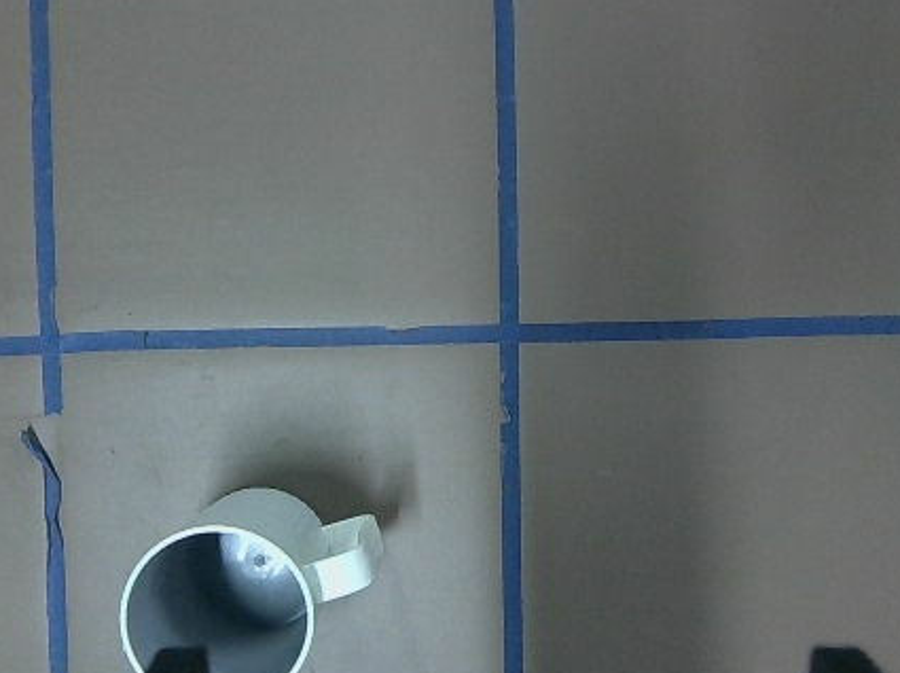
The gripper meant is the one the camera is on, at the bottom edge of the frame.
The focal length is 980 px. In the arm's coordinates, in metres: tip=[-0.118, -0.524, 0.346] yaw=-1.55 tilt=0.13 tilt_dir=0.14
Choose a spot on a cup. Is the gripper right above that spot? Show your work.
Cup: pixel (234, 585)
Going straight down, the gripper lands at: (466, 439)
Gap right in the picture: about -0.124 m
Gap up in the picture: about -0.074 m
Picture right, in the arm's axes = (cos(yaw), sin(yaw)) = (cos(-1.55), sin(-1.55)) = (0.021, -1.000)
Picture up, in the arm's axes = (-sin(yaw), cos(yaw)) = (1.000, 0.021)
Move = gap right * picture right + gap up * picture up = -0.124 * (0.021, -1.000) + (-0.074) * (1.000, 0.021) = (-0.077, 0.122) m
Goal = tip + move = (-0.118, -0.524) + (-0.077, 0.122) = (-0.195, -0.402) m
Distance to move = sqrt((-0.077)^2 + 0.122^2) = 0.144 m
Lined up (within 0.02 m)? 0.144 >= 0.02, so no
